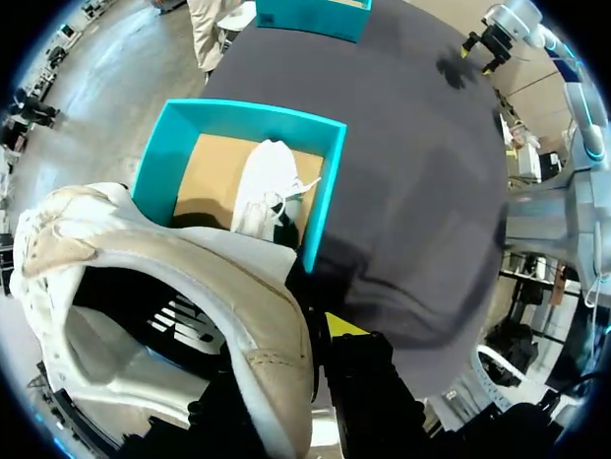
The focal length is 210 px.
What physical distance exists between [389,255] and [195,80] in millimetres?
1695

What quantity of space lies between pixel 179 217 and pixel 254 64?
41.1 cm

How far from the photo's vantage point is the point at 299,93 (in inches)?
15.70

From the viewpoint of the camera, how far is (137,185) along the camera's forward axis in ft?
0.798

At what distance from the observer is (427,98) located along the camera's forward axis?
425 mm

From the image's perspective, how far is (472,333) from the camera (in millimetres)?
445

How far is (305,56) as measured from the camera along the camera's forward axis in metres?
0.399

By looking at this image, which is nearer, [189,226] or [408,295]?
[189,226]

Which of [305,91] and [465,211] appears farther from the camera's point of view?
[465,211]

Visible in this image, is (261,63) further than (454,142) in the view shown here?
No

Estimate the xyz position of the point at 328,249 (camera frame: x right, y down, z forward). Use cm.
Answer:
(4.4, 4.0, 40.6)

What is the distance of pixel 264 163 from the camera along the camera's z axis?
319 mm

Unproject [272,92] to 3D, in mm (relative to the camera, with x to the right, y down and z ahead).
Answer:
(-76, -312, 394)

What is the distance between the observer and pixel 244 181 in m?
0.317

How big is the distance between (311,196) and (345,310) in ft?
0.807

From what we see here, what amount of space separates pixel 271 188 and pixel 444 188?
1.363 feet

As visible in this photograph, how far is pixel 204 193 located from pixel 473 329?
0.843m

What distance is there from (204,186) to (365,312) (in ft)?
1.408

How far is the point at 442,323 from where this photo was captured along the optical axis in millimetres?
432

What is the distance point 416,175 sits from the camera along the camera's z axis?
16.55 inches

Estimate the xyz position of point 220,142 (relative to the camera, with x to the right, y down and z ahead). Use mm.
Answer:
(-175, -181, 380)
